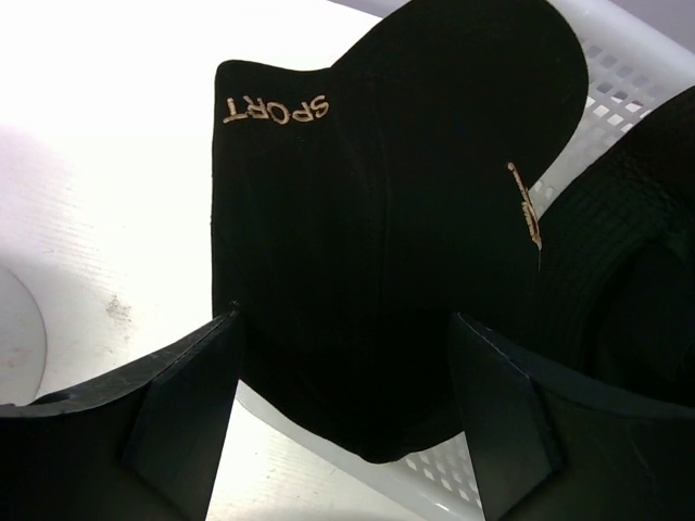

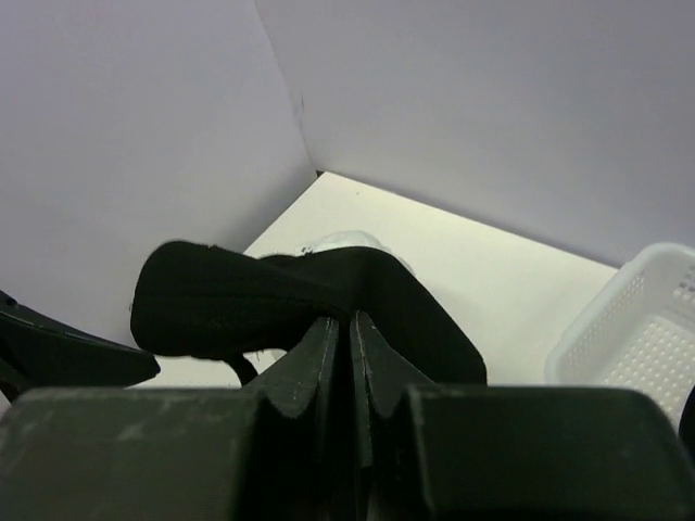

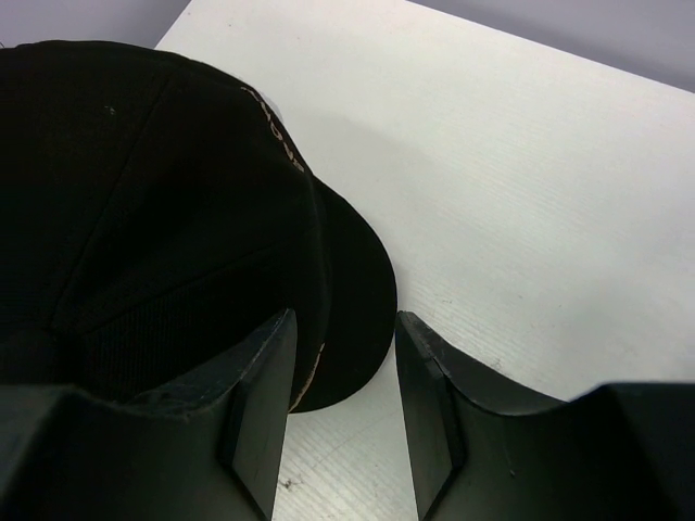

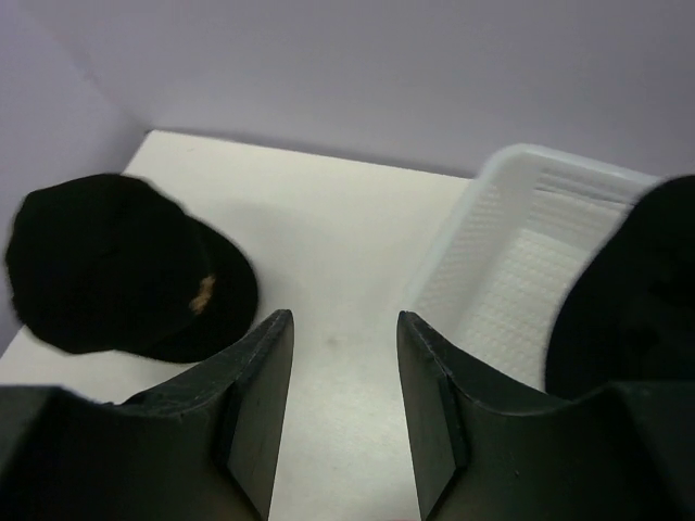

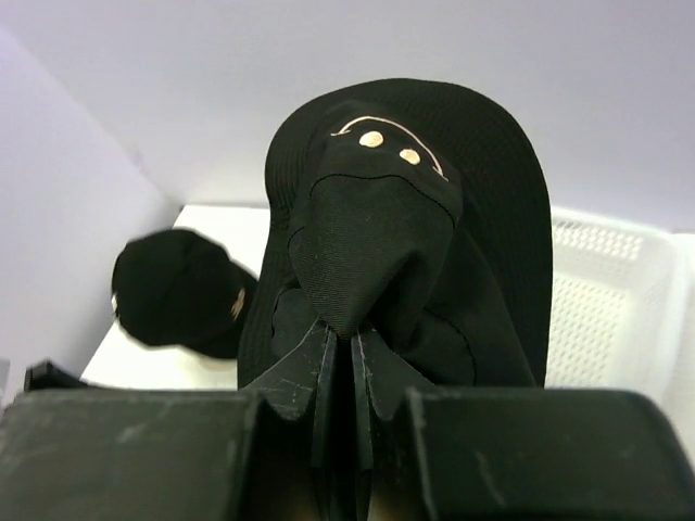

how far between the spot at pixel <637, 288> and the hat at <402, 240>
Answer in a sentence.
Between the spot at pixel <637, 288> and the hat at <402, 240>, the distance is 0.580 m.
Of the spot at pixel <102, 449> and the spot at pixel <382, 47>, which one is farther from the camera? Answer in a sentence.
Of the two, the spot at pixel <382, 47> and the spot at pixel <102, 449>, the farther is the spot at pixel <382, 47>.
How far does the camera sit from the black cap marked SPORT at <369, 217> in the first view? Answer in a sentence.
The depth of the black cap marked SPORT at <369, 217> in the first view is 0.155 m.
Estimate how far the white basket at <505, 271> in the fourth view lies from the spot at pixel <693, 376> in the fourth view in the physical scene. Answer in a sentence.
distance from the spot at pixel <693, 376> in the fourth view to the white basket at <505, 271> in the fourth view is roughly 0.241 m
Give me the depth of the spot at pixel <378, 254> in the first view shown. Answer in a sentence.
The depth of the spot at pixel <378, 254> in the first view shown is 0.155 m.
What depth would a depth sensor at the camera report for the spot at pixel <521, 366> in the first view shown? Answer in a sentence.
Seen from the camera, the spot at pixel <521, 366> in the first view shown lies at a depth of 0.090 m.
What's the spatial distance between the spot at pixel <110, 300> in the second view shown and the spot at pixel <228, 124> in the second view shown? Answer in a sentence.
The vector from the spot at pixel <110, 300> in the second view shown to the spot at pixel <228, 124> in the second view shown has a length of 0.364 m.
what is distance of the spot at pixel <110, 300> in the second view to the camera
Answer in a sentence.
The camera is separated from the spot at pixel <110, 300> in the second view by 0.710 m.
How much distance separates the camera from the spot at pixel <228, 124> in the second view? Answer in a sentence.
The z-distance from the camera to the spot at pixel <228, 124> in the second view is 0.760 m.
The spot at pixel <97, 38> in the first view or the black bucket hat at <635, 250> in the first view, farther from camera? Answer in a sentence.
Checking the spot at pixel <97, 38> in the first view against the black bucket hat at <635, 250> in the first view, the farther from the camera turns out to be the spot at pixel <97, 38> in the first view.
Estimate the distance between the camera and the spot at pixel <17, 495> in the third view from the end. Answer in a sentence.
The spot at pixel <17, 495> in the third view from the end has a depth from the camera of 0.033 m.
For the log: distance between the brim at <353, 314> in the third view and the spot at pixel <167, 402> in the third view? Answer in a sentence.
Measured in 3D, the distance from the brim at <353, 314> in the third view to the spot at pixel <167, 402> in the third view is 0.221 m.
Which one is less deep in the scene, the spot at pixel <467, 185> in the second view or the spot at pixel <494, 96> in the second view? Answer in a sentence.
For the spot at pixel <467, 185> in the second view versus the spot at pixel <494, 96> in the second view, closer to the camera is the spot at pixel <494, 96> in the second view.
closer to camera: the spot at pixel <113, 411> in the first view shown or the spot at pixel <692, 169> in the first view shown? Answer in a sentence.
Of the spot at pixel <113, 411> in the first view shown and the spot at pixel <692, 169> in the first view shown, the lower depth value goes to the spot at pixel <113, 411> in the first view shown.
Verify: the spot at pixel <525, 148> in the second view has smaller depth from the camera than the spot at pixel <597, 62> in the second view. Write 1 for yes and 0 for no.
0
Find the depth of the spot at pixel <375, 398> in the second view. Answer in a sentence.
The spot at pixel <375, 398> in the second view sits 0.071 m from the camera.
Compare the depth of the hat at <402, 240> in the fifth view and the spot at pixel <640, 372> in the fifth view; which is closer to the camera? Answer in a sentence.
Comparing how far the hat at <402, 240> in the fifth view and the spot at pixel <640, 372> in the fifth view are from the camera, the nearer is the hat at <402, 240> in the fifth view.
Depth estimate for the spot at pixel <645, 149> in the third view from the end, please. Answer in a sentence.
The spot at pixel <645, 149> in the third view from the end has a depth from the camera of 0.314 m.
